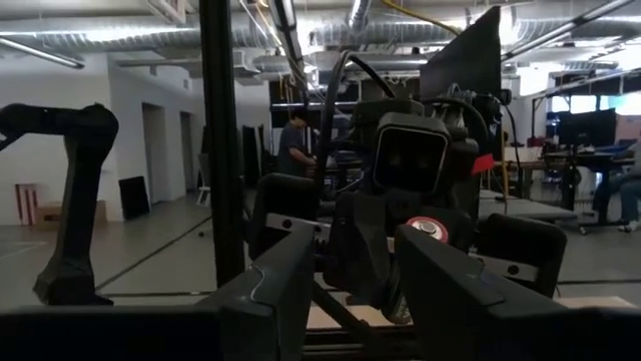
Along the viewing direction, how far away is pixel (x=124, y=138), in feet? Just the number.
Answer: 16.7
Along the viewing direction, how far away is pixel (x=542, y=126), in feet? Just the number.
Answer: 16.7
Along the viewing direction, how far away is pixel (x=293, y=227), in feet? Just the number.
Answer: 0.7
